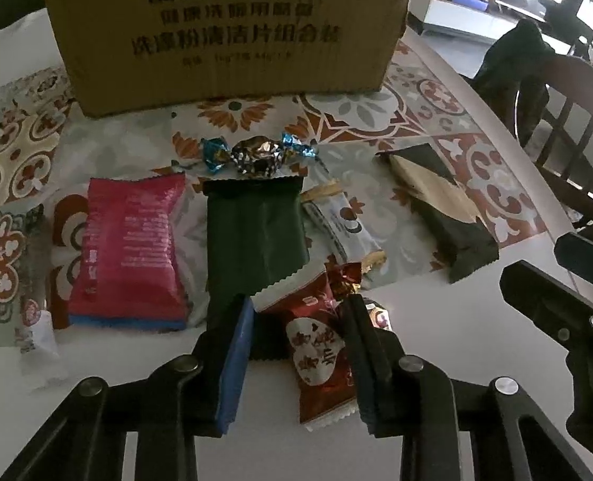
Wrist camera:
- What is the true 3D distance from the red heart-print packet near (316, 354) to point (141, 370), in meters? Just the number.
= 0.078
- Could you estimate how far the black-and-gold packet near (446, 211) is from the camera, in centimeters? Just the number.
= 17.0
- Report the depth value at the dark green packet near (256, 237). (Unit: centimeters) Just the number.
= 15.0
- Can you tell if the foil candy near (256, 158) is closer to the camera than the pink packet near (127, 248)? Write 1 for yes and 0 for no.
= 0
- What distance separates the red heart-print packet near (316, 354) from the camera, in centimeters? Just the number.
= 11.6
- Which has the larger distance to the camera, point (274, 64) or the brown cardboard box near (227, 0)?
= point (274, 64)
